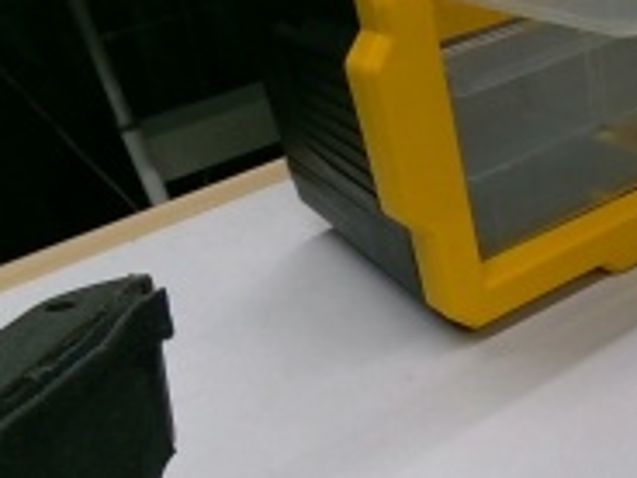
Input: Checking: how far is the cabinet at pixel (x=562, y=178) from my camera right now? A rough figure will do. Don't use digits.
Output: Twenty-eight centimetres.
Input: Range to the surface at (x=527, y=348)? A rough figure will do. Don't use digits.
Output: Twenty-six centimetres.
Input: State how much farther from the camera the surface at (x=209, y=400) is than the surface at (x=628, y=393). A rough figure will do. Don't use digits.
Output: Six centimetres.
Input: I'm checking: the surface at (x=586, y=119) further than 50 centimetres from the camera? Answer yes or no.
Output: No.
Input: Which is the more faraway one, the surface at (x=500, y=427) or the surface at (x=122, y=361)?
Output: The surface at (x=500, y=427).
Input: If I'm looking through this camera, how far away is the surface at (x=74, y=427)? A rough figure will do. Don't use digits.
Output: Eight centimetres.
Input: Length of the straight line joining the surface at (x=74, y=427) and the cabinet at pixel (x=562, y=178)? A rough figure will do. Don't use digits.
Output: Twenty-four centimetres.
